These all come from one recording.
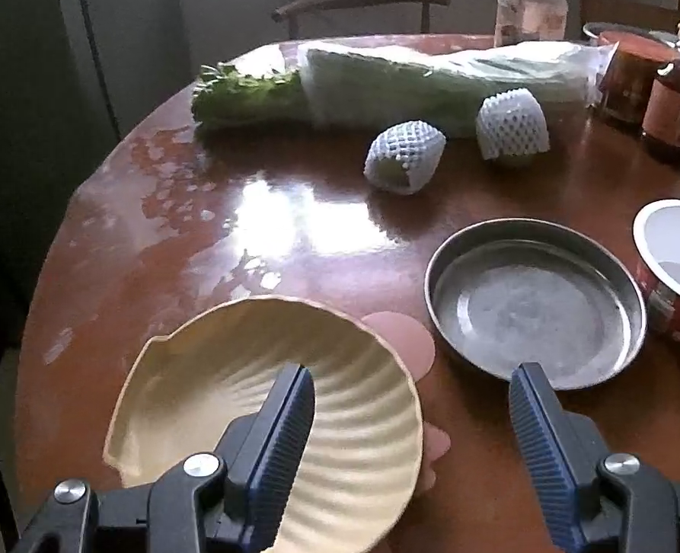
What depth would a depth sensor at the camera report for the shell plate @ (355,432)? I'd say 21.2 cm.
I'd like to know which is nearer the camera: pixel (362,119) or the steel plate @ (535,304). The steel plate @ (535,304) is closest.
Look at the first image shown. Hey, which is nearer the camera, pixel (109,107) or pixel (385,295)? Pixel (385,295), by the look of it.
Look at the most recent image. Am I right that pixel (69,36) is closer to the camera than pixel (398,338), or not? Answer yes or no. No
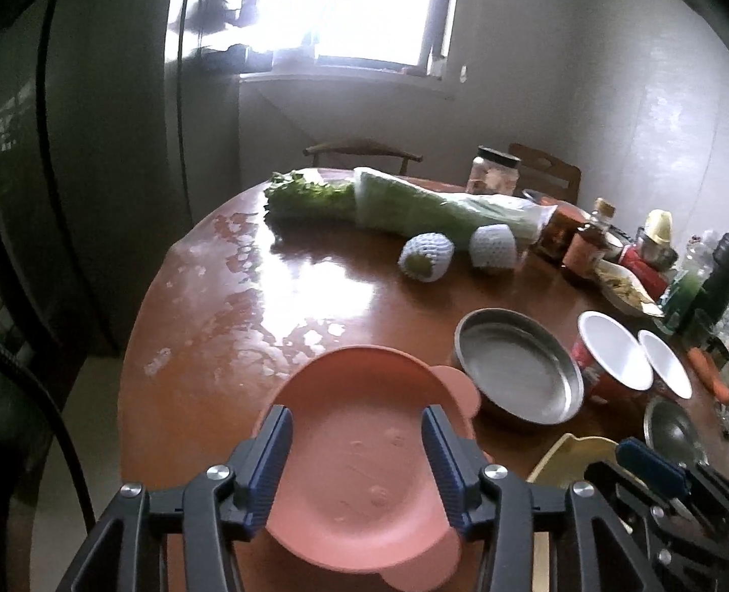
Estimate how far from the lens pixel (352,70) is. The depth is 105.0 cm.
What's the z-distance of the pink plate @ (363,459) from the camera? Around 18.1 cm.
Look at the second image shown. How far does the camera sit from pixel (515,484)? The camera is 6.4 cm from pixel (515,484).
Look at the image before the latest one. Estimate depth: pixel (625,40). 40.9 cm from the camera.
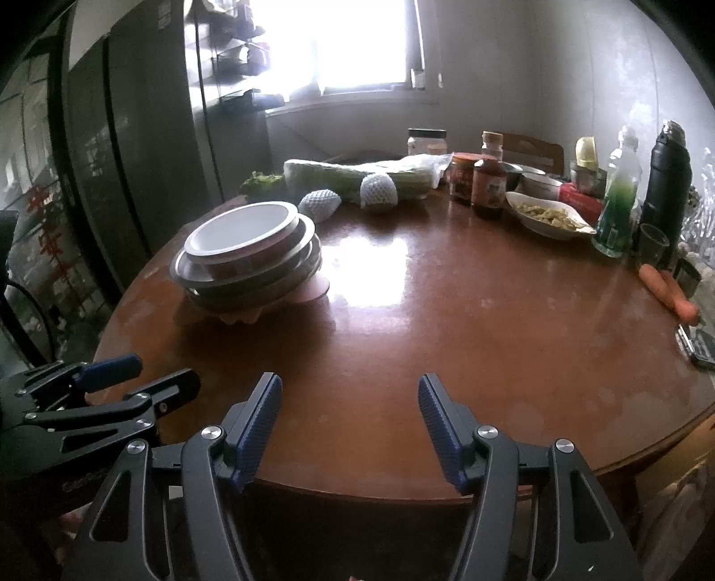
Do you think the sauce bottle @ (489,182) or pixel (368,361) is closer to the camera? Pixel (368,361), it seems.
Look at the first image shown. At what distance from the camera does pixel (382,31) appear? Approximately 122.6 cm.
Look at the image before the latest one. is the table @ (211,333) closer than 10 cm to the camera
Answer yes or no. No
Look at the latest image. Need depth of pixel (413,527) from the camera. Maybe 11.5 cm.
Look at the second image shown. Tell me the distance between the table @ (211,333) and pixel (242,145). approx 121.1 cm
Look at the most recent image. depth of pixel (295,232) I'd estimate 22.2 cm.
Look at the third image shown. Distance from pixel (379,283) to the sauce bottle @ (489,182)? About 28.3 cm apart.
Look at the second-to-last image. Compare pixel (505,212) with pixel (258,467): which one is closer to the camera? Pixel (258,467).
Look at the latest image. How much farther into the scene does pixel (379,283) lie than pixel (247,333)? Just about 4.5 cm.
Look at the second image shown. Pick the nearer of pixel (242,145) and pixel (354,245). Closer: pixel (354,245)
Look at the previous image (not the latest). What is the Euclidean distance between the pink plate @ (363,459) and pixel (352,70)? My estimate is 136.8 cm.
